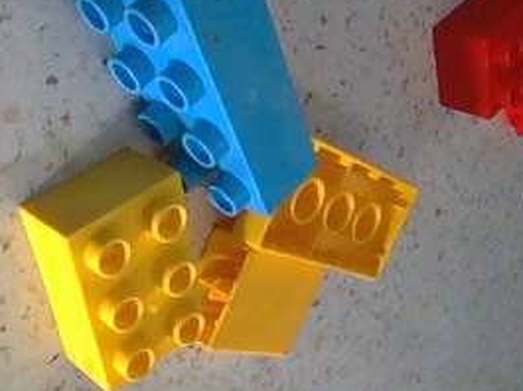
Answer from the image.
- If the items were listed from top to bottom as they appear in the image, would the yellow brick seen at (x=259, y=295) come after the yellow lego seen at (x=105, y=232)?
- Yes.
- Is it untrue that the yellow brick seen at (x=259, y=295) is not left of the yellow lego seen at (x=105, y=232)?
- No.
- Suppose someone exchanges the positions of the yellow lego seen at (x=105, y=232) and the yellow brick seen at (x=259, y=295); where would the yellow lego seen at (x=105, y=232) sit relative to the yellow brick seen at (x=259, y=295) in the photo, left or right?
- Right.
